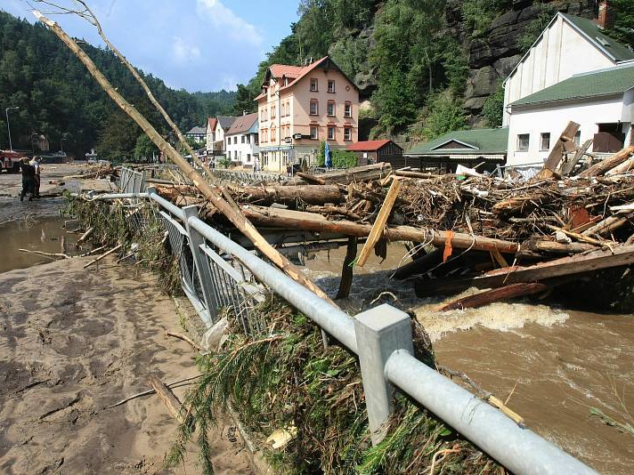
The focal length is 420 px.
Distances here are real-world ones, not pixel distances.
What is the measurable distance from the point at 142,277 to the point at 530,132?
25891mm

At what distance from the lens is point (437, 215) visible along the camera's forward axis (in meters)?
7.21

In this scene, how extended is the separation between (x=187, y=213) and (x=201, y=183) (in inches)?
19.8

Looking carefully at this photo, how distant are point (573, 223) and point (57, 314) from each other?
8142 millimetres

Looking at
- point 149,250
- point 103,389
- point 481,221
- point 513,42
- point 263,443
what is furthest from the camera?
point 513,42

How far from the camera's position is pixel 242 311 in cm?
294

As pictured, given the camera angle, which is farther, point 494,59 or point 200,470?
point 494,59

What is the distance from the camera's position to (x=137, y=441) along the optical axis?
294cm

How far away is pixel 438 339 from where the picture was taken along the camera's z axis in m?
7.21

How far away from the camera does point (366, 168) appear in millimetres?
7882

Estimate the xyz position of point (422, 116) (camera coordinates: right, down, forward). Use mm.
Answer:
(13248, -15162, 53294)

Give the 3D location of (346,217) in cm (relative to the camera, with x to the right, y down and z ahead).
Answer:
(47, -32, 674)

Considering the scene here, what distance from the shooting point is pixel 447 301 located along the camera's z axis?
28.1 ft

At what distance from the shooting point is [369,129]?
5924 centimetres

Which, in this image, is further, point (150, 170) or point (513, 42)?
point (513, 42)

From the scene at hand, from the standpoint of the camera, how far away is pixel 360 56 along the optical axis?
213 feet

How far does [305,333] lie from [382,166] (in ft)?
20.2

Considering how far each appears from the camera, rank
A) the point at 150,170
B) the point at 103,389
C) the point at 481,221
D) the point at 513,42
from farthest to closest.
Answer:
1. the point at 513,42
2. the point at 150,170
3. the point at 481,221
4. the point at 103,389

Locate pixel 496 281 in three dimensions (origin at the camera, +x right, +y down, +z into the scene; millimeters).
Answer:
(3322, 815, 7878)

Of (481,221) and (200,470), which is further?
(481,221)

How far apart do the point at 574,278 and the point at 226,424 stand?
23.5 ft

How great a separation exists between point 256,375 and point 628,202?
799cm

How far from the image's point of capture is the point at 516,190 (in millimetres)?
7341
